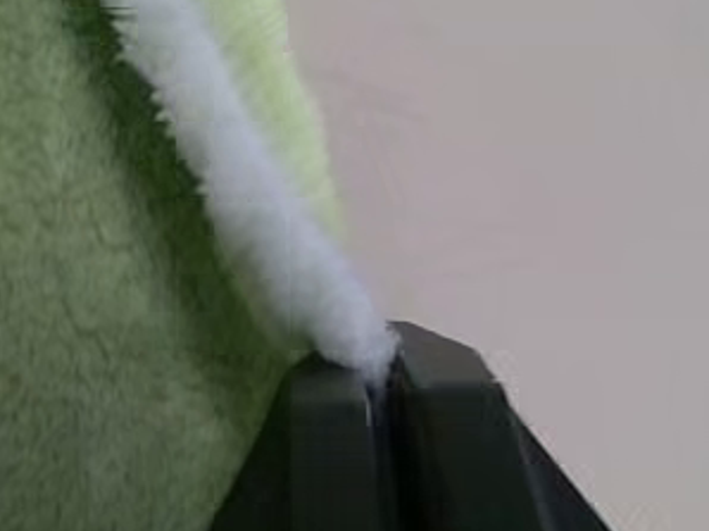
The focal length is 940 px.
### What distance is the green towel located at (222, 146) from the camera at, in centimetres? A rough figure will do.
9 cm

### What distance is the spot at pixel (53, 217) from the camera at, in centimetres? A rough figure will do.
9 cm

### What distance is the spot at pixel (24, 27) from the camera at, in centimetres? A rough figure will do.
9 cm

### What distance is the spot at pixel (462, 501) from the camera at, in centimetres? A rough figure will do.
7 cm

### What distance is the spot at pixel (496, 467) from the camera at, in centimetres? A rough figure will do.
7 cm

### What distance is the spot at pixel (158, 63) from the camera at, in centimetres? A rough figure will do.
10 cm

